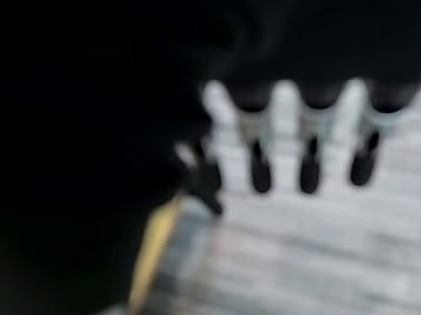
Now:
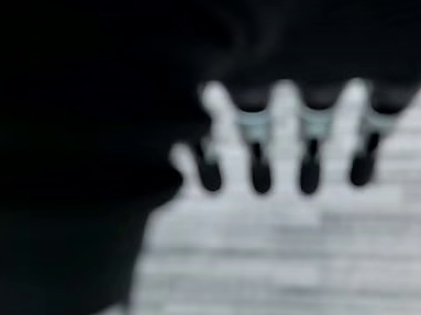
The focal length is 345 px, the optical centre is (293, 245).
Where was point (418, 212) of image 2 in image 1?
out of view
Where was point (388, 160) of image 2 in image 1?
out of view
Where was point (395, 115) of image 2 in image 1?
on the gripper
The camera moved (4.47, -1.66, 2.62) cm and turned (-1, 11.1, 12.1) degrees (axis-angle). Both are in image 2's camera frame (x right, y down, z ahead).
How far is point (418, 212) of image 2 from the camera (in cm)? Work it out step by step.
Same point in image 1: out of view, so can't triangulate
Depth ≈ 59.3 cm
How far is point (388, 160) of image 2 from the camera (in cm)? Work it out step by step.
Same point in image 1: out of view, so can't triangulate
Depth ≈ 62.3 cm
